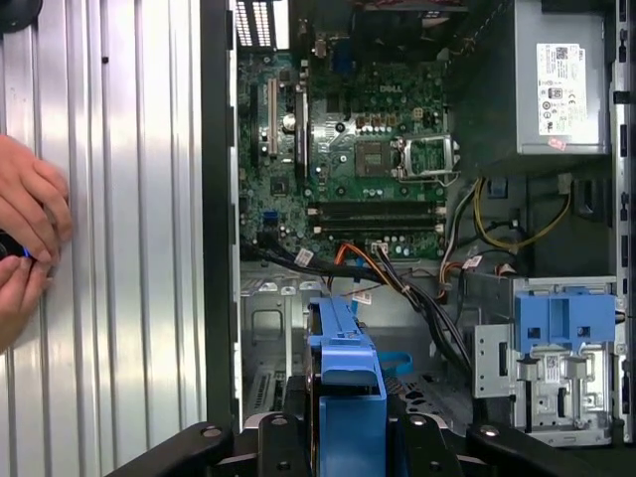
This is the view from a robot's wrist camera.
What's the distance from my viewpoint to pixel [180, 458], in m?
0.094 meters
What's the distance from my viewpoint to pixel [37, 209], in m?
0.429 meters
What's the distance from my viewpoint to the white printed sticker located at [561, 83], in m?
0.332 meters
